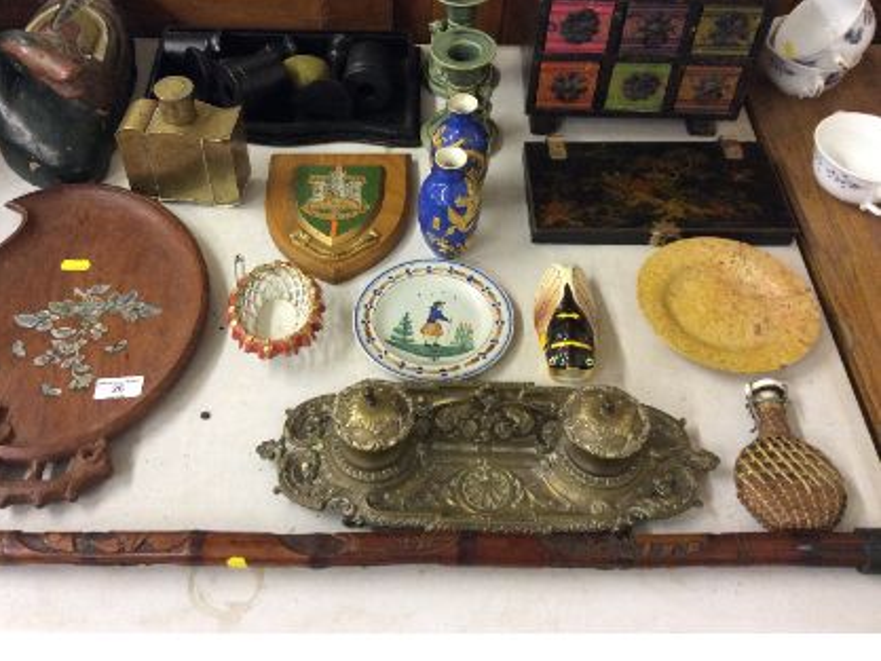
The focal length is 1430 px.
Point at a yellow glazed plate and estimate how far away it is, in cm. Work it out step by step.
Location: (727, 305)
Opposite edges: (639, 275), (818, 334)
Span in the image = √((818 − 639)² + (334 − 275)²) = 188 px
Real span ≈ 15.8 cm
Depth = focal length × real span / span in the image = 1430 × 15.8 / 188 = 120.2 cm
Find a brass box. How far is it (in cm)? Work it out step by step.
Location: (184, 150)
Opposite edges: (117, 131), (248, 170)
Span in the image = √((248 − 117)² + (170 − 131)²) = 137 px
Real span ≈ 11.7 cm
Depth = focal length × real span / span in the image = 1430 × 11.7 / 137 = 122.1 cm
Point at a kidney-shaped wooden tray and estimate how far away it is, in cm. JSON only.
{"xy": [62, 343], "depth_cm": 117.2}
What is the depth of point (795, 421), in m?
1.136
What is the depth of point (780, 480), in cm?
107.6
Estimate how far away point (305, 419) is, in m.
1.126
